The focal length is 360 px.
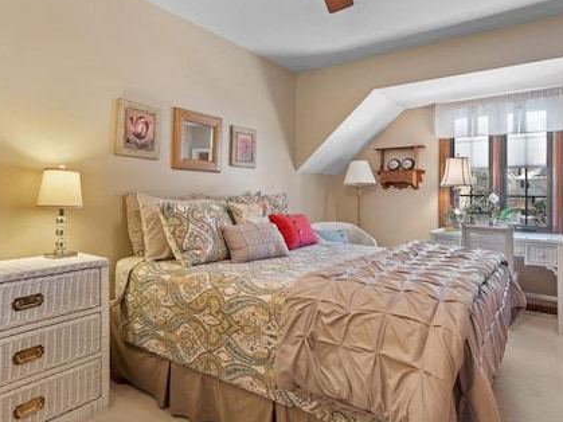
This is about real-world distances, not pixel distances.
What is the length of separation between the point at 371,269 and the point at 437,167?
285 cm

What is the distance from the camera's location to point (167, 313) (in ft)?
6.74

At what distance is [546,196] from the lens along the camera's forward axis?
3.49 meters

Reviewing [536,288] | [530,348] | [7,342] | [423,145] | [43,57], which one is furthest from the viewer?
[423,145]

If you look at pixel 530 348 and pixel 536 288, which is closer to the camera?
pixel 530 348

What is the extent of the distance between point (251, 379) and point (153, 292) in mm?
808

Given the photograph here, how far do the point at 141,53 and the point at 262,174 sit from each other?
1583 mm

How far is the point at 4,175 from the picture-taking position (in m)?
2.15

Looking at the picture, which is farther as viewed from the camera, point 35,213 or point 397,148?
point 397,148

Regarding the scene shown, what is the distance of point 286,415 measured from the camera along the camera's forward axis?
1.58 meters

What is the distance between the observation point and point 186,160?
3.07m

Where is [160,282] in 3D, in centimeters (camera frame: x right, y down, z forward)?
(-68, 41, 211)

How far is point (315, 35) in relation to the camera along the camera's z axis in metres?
3.13

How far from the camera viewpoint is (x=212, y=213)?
8.35 feet

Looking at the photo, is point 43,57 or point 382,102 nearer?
point 43,57

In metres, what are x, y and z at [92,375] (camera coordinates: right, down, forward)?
(-1.02, 0.89, 2.06)

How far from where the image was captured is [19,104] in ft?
7.19

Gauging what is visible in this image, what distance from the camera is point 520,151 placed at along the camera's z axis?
142 inches

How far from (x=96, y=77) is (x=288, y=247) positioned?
179 centimetres

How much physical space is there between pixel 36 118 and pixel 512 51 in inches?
135

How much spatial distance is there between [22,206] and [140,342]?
1048 millimetres

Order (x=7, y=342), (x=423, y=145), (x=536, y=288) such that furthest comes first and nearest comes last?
(x=423, y=145) > (x=536, y=288) > (x=7, y=342)

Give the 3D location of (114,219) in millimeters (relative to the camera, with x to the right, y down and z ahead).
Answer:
(-1159, 58, 2636)
